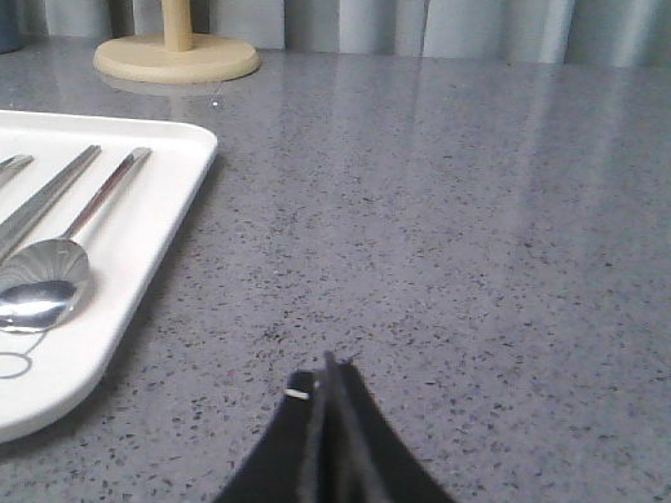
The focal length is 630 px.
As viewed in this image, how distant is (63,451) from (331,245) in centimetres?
15.7

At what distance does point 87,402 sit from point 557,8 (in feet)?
1.957

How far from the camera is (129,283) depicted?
0.883ft

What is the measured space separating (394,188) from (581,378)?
0.557ft

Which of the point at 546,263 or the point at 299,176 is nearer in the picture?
the point at 546,263

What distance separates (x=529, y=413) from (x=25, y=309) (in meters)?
0.189

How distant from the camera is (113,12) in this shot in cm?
67.4

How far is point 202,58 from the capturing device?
570 mm

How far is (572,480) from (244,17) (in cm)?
57.8

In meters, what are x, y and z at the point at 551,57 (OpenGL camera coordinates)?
(0.221, 0.199, -0.661)

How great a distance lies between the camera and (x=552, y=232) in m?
0.335

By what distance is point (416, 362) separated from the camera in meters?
0.237

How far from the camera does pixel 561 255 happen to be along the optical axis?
0.315 metres

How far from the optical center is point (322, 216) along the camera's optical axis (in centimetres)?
33.6

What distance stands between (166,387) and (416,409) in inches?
3.37

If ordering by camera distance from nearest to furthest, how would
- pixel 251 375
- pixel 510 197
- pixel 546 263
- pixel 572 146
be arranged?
pixel 251 375 → pixel 546 263 → pixel 510 197 → pixel 572 146

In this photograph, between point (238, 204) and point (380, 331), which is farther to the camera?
point (238, 204)

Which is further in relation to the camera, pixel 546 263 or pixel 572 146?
pixel 572 146

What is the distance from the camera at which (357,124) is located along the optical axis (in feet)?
1.543

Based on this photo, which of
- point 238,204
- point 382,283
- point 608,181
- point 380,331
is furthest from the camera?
point 608,181

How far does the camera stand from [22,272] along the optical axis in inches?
10.07

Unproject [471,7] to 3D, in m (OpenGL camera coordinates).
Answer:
(0.134, 0.242, -0.636)

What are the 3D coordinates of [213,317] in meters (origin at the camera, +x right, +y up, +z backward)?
(-0.049, -0.026, -0.254)
